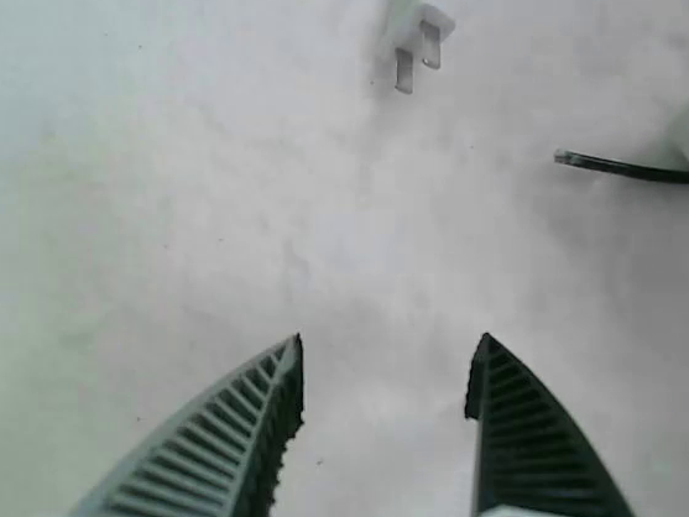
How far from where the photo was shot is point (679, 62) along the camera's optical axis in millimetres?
165

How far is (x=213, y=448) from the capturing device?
0.090 m

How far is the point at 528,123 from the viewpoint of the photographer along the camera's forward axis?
0.169m

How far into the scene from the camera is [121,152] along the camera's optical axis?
0.623ft

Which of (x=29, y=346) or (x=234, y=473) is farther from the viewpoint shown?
(x=29, y=346)

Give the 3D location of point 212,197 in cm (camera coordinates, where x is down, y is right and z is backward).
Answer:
(-2.0, -4.3, -18.2)

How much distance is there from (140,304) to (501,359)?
11.6 centimetres

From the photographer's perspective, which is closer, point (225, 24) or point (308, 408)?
point (308, 408)

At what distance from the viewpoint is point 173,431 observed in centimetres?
9.2

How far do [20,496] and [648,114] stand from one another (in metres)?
0.225

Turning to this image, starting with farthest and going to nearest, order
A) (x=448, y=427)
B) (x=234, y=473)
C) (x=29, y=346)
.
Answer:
(x=29, y=346) > (x=448, y=427) > (x=234, y=473)

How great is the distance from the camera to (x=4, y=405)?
7.21 inches

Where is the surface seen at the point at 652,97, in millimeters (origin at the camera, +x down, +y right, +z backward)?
(-47, 90, -164)

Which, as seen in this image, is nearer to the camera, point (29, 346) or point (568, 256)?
point (568, 256)

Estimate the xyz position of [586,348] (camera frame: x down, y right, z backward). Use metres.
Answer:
(0.025, 0.067, -0.157)

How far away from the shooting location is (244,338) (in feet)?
0.569

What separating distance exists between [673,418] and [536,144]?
0.084 meters

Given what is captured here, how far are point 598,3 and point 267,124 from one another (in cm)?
10.8

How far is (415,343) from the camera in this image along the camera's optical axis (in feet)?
0.540

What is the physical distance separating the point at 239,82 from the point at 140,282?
74mm

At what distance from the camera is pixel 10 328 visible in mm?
187

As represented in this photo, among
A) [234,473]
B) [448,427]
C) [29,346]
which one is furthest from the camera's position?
[29,346]

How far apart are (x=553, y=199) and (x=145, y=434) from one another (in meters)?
0.142
